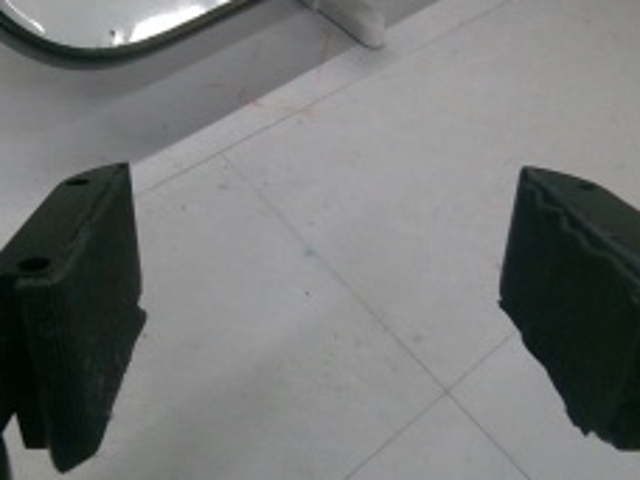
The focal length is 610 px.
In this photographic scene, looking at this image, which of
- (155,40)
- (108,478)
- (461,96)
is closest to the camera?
(108,478)

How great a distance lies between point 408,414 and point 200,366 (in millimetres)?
50

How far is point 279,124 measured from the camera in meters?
0.19

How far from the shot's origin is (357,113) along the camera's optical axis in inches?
7.76

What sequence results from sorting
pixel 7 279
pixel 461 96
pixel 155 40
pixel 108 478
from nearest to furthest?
pixel 7 279, pixel 108 478, pixel 155 40, pixel 461 96

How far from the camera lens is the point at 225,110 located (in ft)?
0.63

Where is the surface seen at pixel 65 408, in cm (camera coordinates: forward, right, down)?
(7.9, -3.4, 2.3)

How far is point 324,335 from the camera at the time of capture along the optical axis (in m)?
0.15

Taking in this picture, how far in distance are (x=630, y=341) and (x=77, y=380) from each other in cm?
7.2

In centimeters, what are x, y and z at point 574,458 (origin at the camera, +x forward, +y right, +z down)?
(14.0, 5.8, 5.0)

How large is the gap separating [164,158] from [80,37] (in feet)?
0.13

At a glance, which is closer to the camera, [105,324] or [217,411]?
[105,324]

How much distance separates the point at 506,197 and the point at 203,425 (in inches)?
4.34

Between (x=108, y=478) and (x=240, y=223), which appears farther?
(x=240, y=223)

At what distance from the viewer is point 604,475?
0.456 feet

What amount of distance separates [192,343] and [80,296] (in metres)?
0.07

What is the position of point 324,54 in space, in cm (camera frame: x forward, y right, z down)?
(21.2, 0.1, -6.3)

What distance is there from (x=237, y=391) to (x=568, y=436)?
3.08 inches

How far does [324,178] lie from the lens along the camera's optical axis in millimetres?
180

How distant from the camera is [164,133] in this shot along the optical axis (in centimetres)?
18.3

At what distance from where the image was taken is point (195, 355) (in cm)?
14.3

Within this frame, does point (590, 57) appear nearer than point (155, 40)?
No

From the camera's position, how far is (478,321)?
0.520 ft
